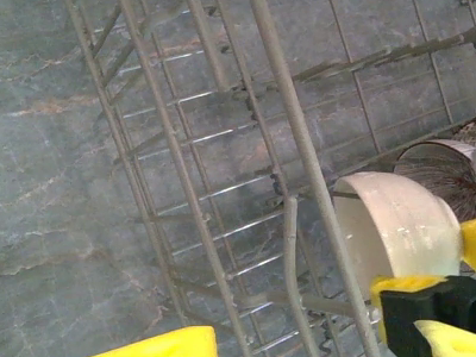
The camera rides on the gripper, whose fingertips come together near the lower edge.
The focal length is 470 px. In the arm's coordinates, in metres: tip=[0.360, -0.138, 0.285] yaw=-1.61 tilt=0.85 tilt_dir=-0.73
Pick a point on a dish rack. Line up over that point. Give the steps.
Dish rack: pixel (260, 68)
Spot straight below the gripper: (81, 284)
Offset right in the image ≈ 0.133 m
Offset up in the image ≈ 0.179 m
Image right, in the arm's axes = (cos(yaw), sin(yaw)) = (cos(-1.61), sin(-1.61)) = (-0.039, -0.999)
Image up, in the arm's axes = (-sin(yaw), cos(yaw)) = (0.999, -0.039)
Move = offset right × image right + offset up × image up = 0.133 × (-0.039, -0.999) + 0.179 × (0.999, -0.039) = (0.174, -0.140) m
Goal = tip + move = (0.360, -0.138) + (0.174, -0.140) = (0.534, -0.278) m
Distance to move = √(0.174² + (-0.140)²) = 0.223 m
Lined up before moving (within 0.02 m)? 0.223 ≥ 0.02, so no
